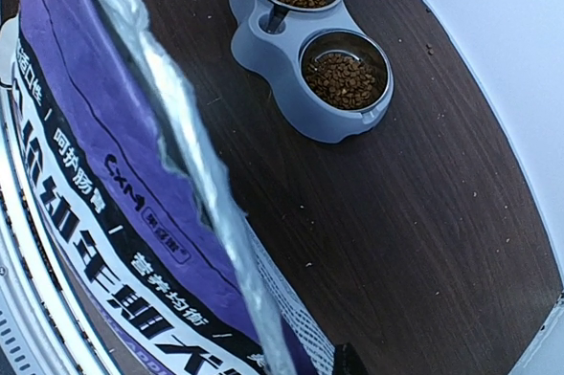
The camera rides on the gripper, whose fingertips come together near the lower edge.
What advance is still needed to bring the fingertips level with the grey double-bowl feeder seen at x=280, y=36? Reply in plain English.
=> 0.331 m more.
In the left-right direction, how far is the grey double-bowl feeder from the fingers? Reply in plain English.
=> From here, 0.039 m left.
